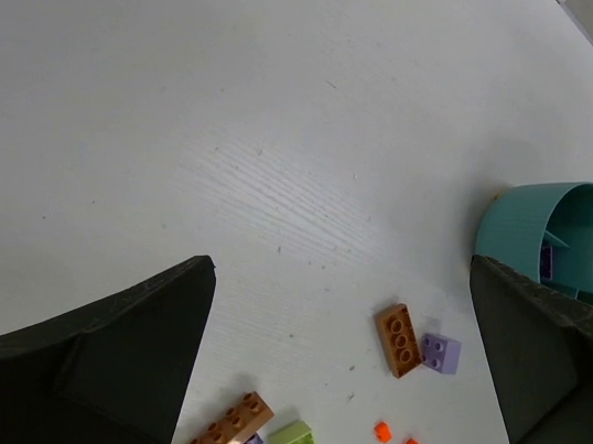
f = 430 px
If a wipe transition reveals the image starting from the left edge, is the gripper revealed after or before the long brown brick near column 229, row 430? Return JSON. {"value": "after"}
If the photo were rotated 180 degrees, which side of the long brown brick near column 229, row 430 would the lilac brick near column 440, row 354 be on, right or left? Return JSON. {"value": "left"}
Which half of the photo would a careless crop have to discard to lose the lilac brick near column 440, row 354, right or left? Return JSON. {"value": "right"}
